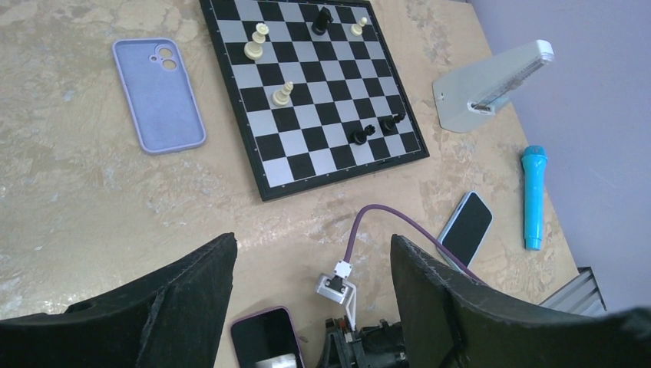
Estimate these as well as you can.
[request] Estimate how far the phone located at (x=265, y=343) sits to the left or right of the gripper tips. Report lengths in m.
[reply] 0.070 m left
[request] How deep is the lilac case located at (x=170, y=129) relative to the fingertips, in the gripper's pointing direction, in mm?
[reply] 244 mm
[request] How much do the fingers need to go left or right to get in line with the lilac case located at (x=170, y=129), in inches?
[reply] 7.5 in left
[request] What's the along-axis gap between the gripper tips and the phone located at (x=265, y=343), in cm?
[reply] 4.1 cm
